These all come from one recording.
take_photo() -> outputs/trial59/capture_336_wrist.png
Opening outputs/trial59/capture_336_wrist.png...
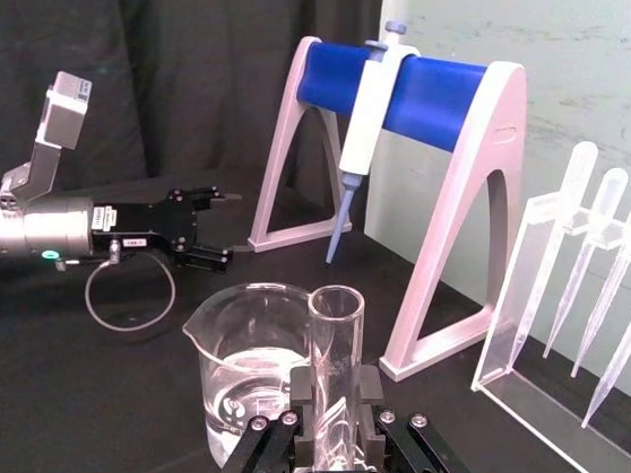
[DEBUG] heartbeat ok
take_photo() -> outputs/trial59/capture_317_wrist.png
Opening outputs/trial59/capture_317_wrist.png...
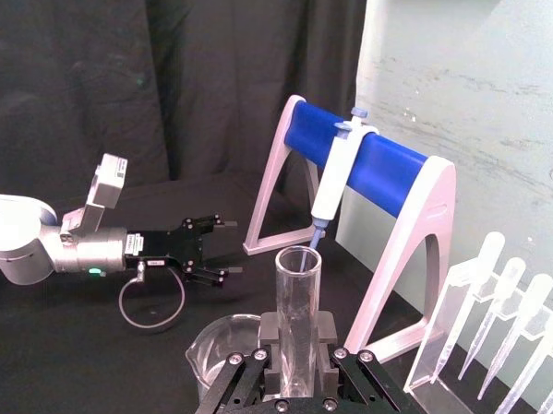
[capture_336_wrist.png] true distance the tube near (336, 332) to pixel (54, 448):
0.313 metres
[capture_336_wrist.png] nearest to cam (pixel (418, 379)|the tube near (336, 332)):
The tube near (336, 332)
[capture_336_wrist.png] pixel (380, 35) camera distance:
0.898 metres
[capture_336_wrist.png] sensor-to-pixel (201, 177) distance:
0.859 metres
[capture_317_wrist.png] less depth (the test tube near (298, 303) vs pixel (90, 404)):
The test tube near (298, 303)
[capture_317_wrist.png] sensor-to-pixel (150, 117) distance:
0.795 metres
